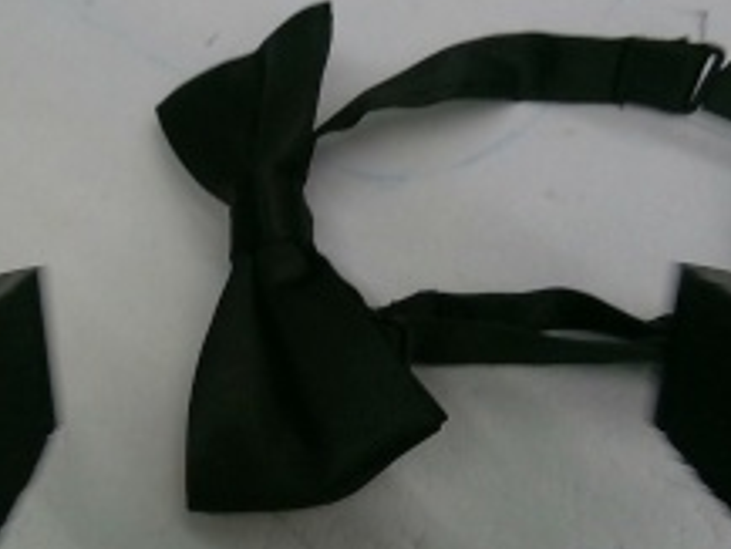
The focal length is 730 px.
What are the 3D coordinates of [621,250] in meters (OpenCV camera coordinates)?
(0.049, -0.005, 0.151)

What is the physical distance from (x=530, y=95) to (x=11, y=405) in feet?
0.41

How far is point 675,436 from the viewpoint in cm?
10.0

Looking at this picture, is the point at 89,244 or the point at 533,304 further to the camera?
the point at 89,244

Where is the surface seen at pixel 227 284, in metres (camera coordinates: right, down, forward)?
(-0.027, 0.002, 0.140)

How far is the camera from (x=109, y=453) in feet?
0.45

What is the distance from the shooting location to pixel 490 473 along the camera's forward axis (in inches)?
5.25

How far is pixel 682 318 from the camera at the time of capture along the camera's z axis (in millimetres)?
97

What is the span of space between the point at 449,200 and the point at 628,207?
0.04m

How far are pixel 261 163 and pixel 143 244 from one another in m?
0.03

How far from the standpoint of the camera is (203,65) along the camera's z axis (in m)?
0.17

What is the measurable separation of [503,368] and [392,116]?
2.44 inches

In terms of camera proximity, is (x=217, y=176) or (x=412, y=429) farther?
(x=217, y=176)

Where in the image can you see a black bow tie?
(291, 294)

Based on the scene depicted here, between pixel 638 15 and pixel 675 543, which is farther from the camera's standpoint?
pixel 638 15

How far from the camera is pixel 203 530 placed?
0.427 ft

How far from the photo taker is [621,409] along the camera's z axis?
138mm

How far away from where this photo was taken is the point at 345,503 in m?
0.13
